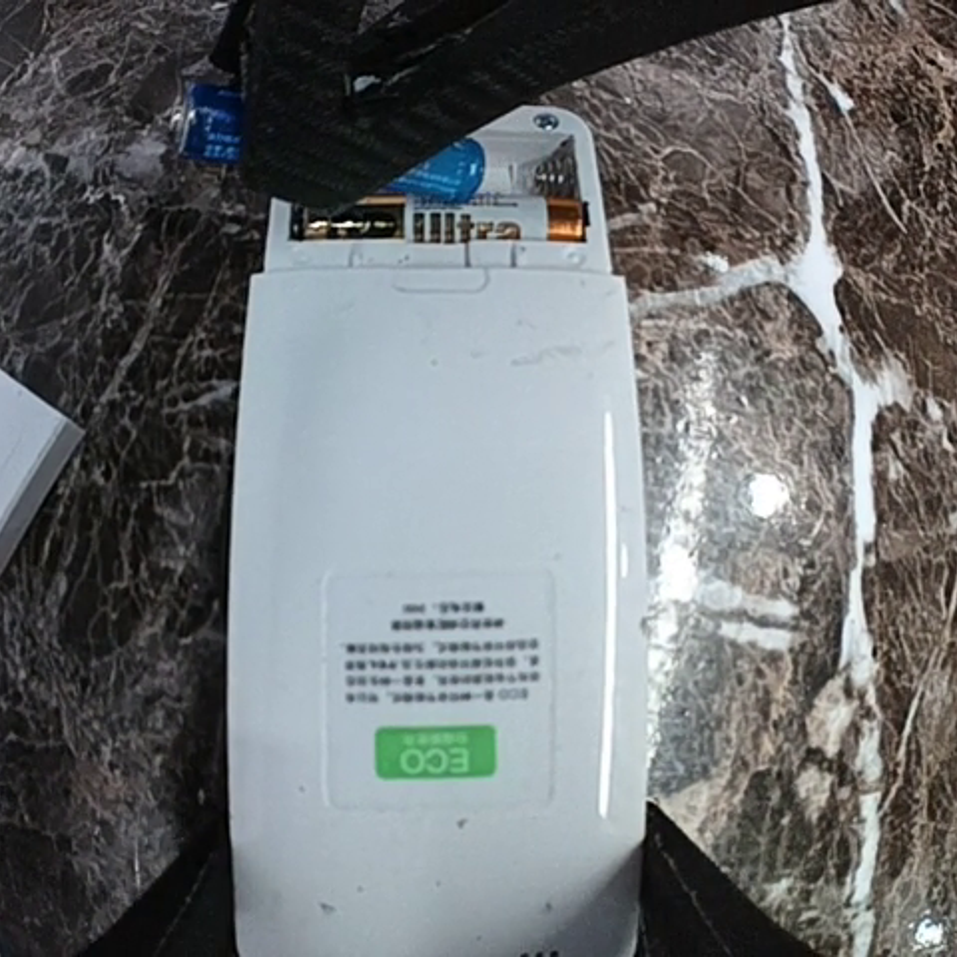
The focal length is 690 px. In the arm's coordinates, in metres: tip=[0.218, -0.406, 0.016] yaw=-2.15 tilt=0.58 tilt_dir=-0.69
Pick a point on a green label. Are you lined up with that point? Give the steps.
Green label: at (435, 752)
Going straight down, the gripper lands at: (437, 843)
Offset right in the image ≈ -0.001 m
Offset up in the image ≈ 0.018 m
Image right, in the arm's axes = (cos(yaw), sin(yaw)) = (cos(-2.15), sin(-2.15)) = (-0.547, -0.837)
Image up, in the arm's axes = (-sin(yaw), cos(yaw)) = (0.837, -0.547)
Move = offset right × image right + offset up × image up = -0.001 × (-0.547, -0.837) + 0.018 × (0.837, -0.547) = (0.016, -0.009) m
Target = tip + move = (0.218, -0.406) + (0.016, -0.009) = (0.234, -0.415) m
Distance to move = √(0.016² + (-0.009)²) = 0.018 m
Lined up (within 0.02 m)? 0.018 < 0.02, so yes
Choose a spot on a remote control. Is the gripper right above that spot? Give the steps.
Remote control: at (429, 599)
Going straight down, the gripper lands at: (437, 843)
Offset right in the image ≈ -0.002 m
Offset up in the image ≈ 0.038 m
Image right, in the arm's axes = (cos(yaw), sin(yaw)) = (cos(-2.15), sin(-2.15)) = (-0.547, -0.837)
Image up, in the arm's axes = (-sin(yaw), cos(yaw)) = (0.837, -0.547)
Move = offset right × image right + offset up × image up = -0.002 × (-0.547, -0.837) + 0.038 × (0.837, -0.547) = (0.033, -0.019) m
Target = tip + move = (0.218, -0.406) + (0.033, -0.019) = (0.251, -0.425) m
Distance to move = √(0.033² + (-0.019)²) = 0.038 m
Lined up (within 0.02 m)? 0.038 ≥ 0.02, so no
